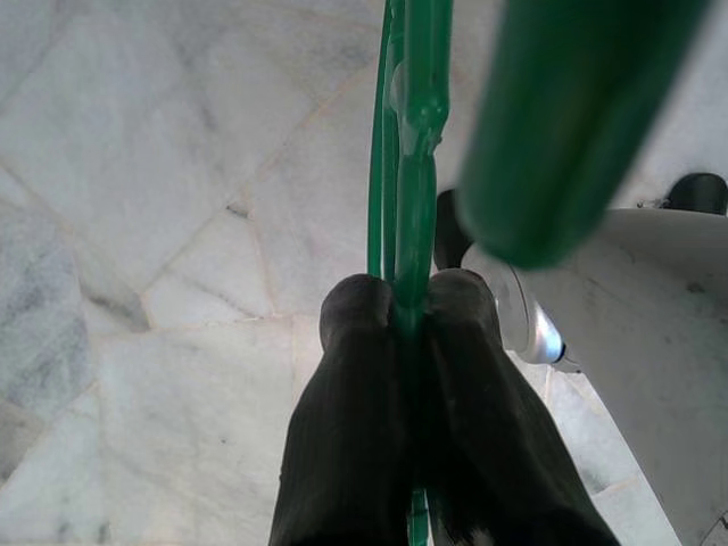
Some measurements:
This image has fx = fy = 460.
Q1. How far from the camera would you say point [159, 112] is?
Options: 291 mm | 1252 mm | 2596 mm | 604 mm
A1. 604 mm

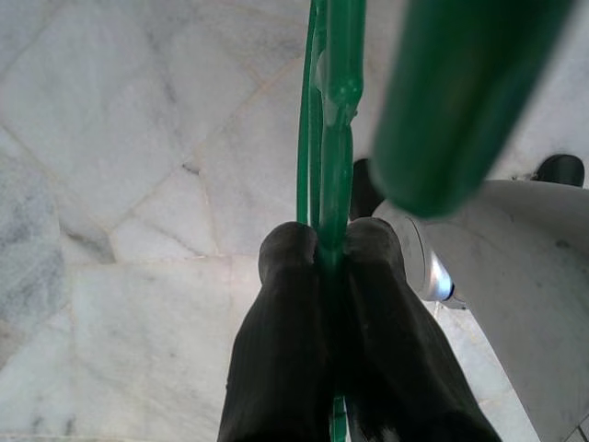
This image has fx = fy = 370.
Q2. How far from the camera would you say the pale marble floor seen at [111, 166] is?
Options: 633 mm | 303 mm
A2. 633 mm

